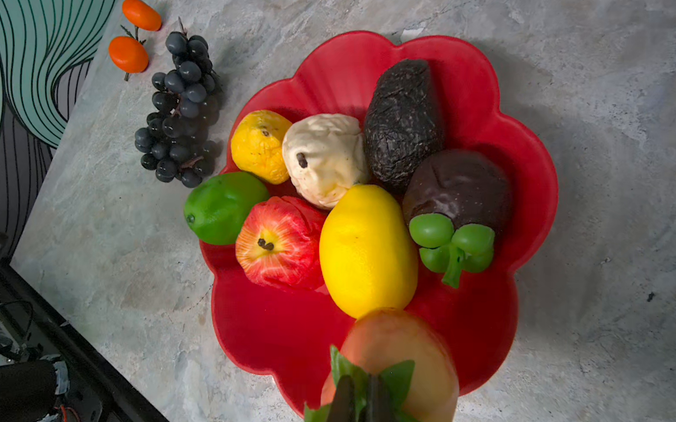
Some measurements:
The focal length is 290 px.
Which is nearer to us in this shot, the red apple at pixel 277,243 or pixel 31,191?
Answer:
the red apple at pixel 277,243
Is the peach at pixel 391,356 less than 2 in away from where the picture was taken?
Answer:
no
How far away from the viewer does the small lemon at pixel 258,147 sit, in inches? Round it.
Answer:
9 in
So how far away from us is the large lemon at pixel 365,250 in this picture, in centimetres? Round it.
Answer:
17 cm
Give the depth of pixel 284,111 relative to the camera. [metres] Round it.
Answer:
0.26 m
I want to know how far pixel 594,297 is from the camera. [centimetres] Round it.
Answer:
17 cm
